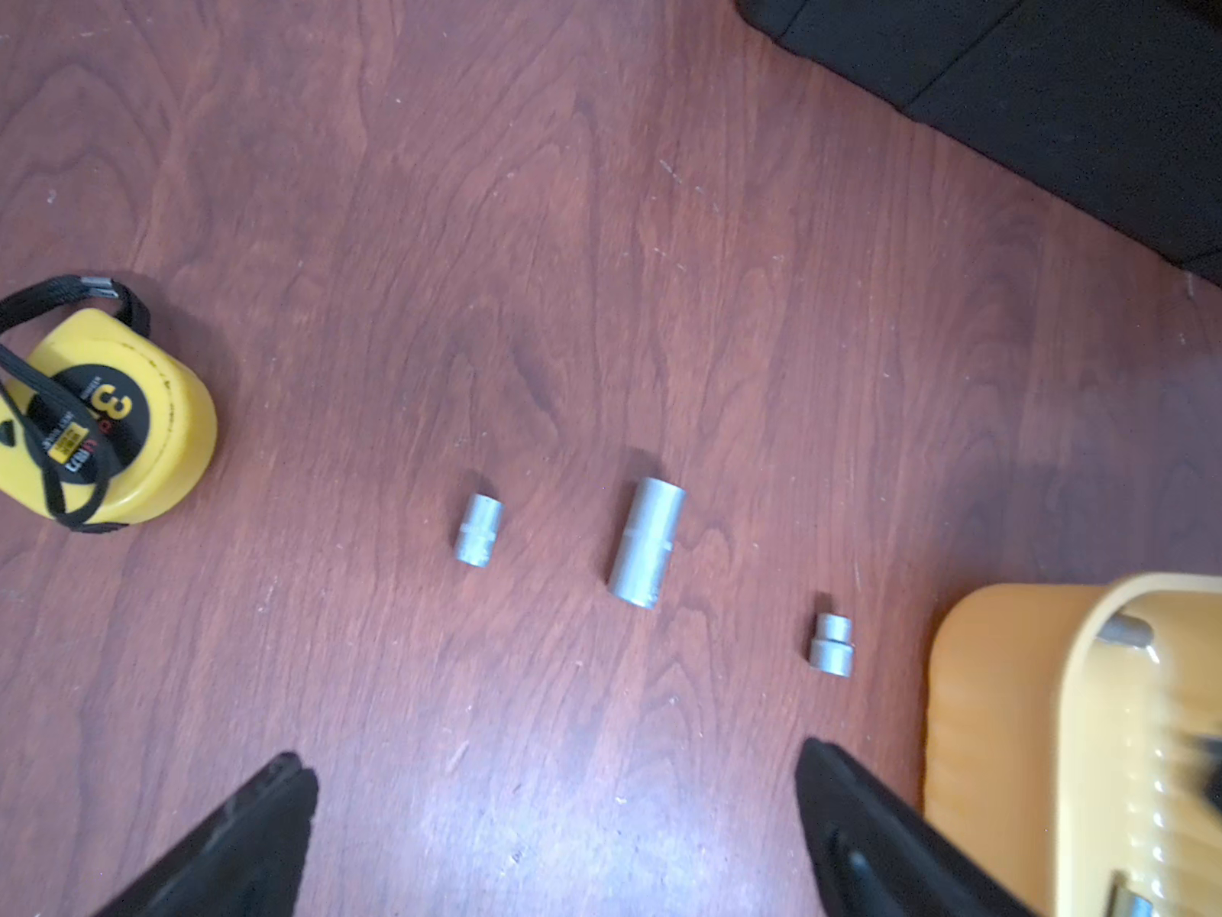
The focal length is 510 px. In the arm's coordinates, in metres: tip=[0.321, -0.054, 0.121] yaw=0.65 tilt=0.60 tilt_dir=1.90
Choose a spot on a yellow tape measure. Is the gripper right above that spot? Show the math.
Yellow tape measure: at (85, 420)
Going straight down, the gripper lands at: (505, 636)
Error right in the picture ≈ -0.125 m
Error up in the picture ≈ 0.070 m
Picture right, in the arm's axes = (cos(yaw), sin(yaw)) = (cos(0.65), sin(0.65)) = (0.796, 0.605)
Picture up, in the arm's axes = (-sin(yaw), cos(yaw)) = (-0.605, 0.796)
Move = error right * picture right + error up * picture up = -0.125 * (0.796, 0.605) + 0.070 * (-0.605, 0.796) = (-0.142, -0.020) m
Goal = tip + move = (0.321, -0.054) + (-0.142, -0.020) = (0.179, -0.074) m
Distance to move = sqrt((-0.142)^2 + (-0.020)^2) = 0.143 m
Lined up (within 0.02 m)? 0.143 >= 0.02, so no
